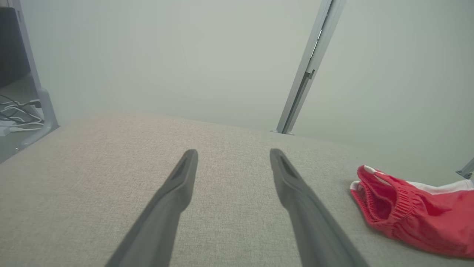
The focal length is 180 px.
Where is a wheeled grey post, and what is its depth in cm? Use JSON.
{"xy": [324, 17], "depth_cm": 54.8}
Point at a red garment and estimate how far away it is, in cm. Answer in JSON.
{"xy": [422, 213], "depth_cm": 19.3}
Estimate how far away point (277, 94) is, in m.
0.659
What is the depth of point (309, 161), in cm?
34.6
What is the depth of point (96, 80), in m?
0.637
